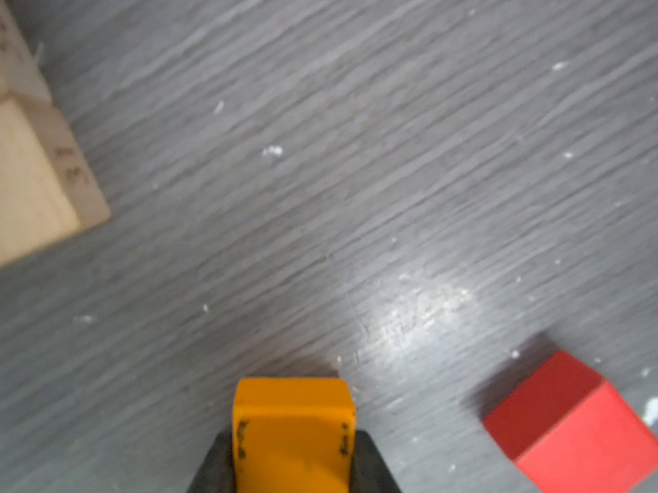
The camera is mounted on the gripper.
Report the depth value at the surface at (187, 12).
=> 7.2cm
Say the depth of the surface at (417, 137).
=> 8.6cm
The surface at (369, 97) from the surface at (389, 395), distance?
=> 7.2cm
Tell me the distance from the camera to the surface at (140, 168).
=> 7.6cm
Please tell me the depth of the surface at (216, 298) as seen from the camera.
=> 8.4cm
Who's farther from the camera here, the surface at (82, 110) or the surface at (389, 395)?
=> the surface at (389, 395)
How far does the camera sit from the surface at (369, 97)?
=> 8.2cm
